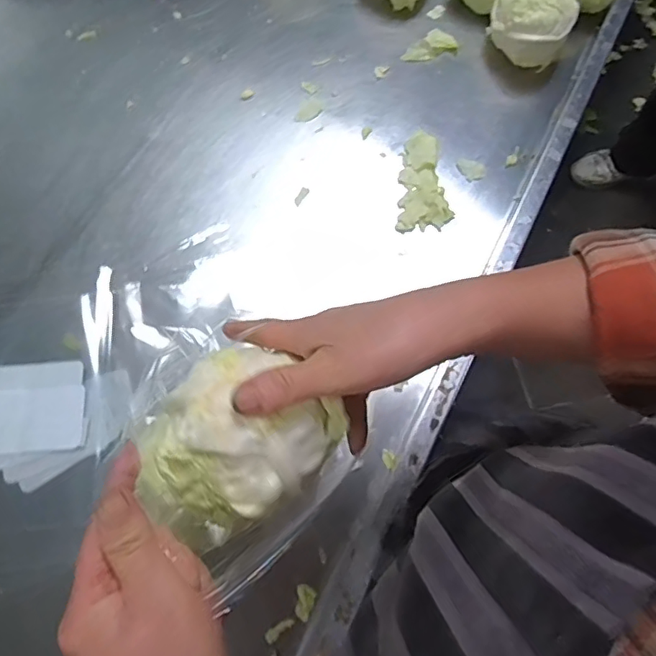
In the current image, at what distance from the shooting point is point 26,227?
0.596m

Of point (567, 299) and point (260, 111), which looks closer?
point (567, 299)

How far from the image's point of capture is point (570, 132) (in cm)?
59.6

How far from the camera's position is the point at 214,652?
260 mm

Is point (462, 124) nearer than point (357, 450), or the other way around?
point (357, 450)

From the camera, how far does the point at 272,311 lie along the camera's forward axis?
0.575m

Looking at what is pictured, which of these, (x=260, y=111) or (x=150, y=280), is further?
(x=260, y=111)

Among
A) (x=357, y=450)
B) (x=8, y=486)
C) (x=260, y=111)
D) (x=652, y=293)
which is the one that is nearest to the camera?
(x=652, y=293)

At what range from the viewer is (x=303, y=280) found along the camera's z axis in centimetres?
58.8

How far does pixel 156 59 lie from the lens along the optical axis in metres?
0.656

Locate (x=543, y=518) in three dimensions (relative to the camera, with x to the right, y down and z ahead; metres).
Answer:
(0.099, 0.085, 0.269)

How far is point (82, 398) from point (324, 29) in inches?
20.99

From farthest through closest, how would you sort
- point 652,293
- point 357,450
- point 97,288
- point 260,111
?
point 260,111 > point 97,288 > point 357,450 > point 652,293

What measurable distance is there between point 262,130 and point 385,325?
43.1 cm

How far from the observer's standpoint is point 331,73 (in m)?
0.654

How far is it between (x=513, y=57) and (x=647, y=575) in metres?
0.617

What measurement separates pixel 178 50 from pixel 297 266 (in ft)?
1.125

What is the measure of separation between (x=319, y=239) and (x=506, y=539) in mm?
386

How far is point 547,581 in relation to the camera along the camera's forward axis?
235 mm

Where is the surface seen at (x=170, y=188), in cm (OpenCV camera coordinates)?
(-18.6, -16.8, 61.3)

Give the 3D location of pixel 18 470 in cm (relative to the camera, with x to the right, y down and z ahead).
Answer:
(-29.2, 12.9, 52.6)

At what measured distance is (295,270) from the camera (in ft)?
1.938

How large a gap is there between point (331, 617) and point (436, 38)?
2.148 feet
